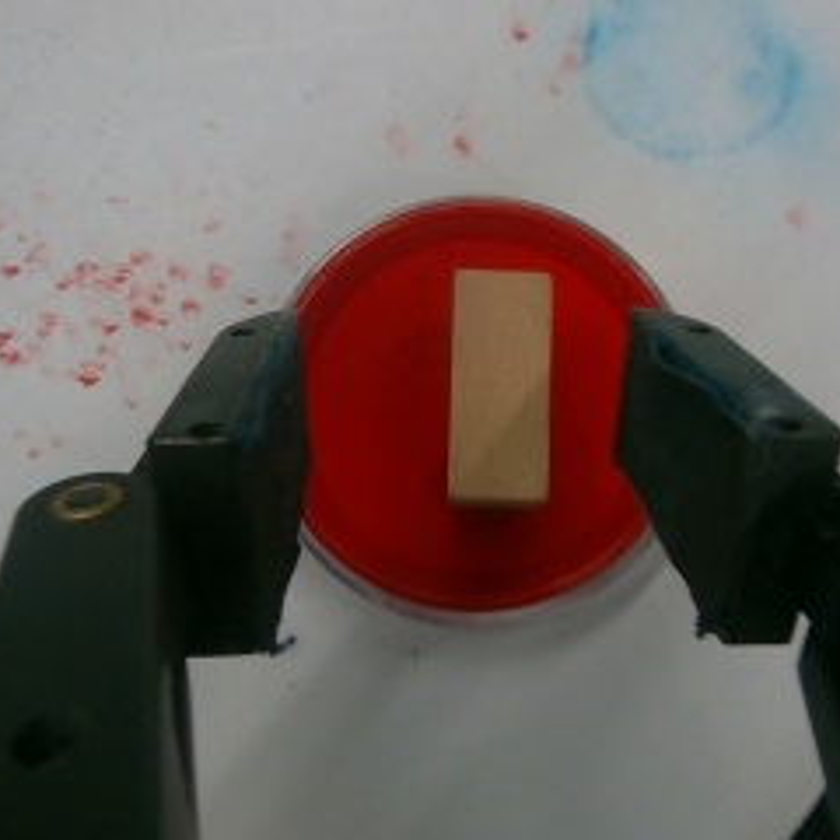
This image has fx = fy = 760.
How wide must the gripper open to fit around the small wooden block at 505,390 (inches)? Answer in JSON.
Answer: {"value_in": 0.6}
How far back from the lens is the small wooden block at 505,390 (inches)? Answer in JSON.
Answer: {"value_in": 4.3}
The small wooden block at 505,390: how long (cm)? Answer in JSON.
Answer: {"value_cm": 3.5}
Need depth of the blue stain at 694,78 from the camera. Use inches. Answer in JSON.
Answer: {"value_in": 6.4}
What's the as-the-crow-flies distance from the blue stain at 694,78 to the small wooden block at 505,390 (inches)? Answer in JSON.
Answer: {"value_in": 3.9}
